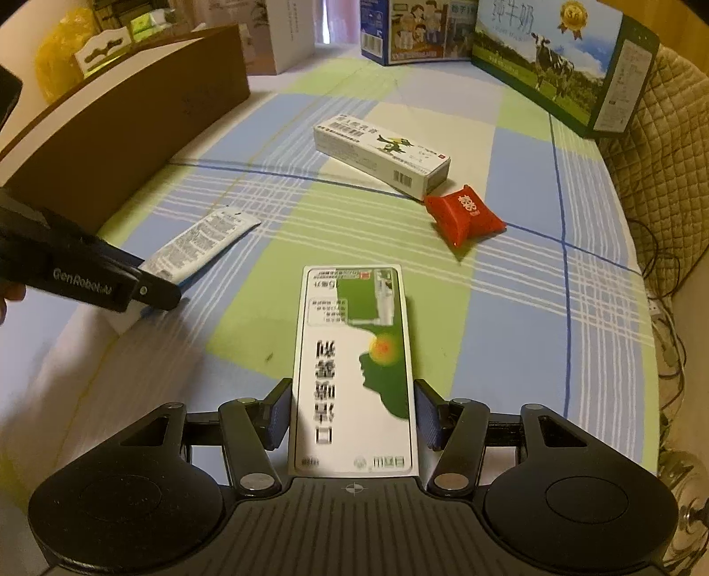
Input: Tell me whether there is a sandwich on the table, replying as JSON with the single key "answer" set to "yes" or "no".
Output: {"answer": "no"}
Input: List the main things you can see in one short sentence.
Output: I can see two black grippers, several boxes, a red packet, a slim white packet and a checked tablecloth.
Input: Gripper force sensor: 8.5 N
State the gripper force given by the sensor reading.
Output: 8.5 N
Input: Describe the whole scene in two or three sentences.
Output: A black gripper reaches over a table covered with a blue, green and white checked cloth, with a white and green box between its jaws. A smaller white box and a shiny red packet lie farther away, and several larger boxes stand near the back. Another black gripper comes in from the left near a slim white packet.
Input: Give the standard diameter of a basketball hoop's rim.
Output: 18 inches (about 46 cm)
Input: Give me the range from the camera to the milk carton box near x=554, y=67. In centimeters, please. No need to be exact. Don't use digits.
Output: thirty centimetres
